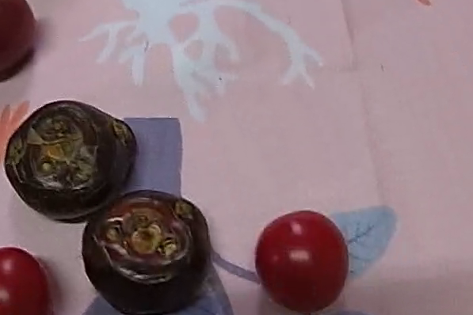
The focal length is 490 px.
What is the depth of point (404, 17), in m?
0.20
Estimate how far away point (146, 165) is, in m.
0.19
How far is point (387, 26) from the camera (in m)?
0.20
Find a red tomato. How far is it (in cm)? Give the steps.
Position in the image: (300, 251)
Edges: (286, 214), (318, 310)
Size in the image = sqrt((318 - 286)^2 + (310 - 214)^2) = 101 px
True size ≈ 3.2 cm
Depth = focal length * true size / size in the image = 490 * 3.2 / 101 = 15.5 cm
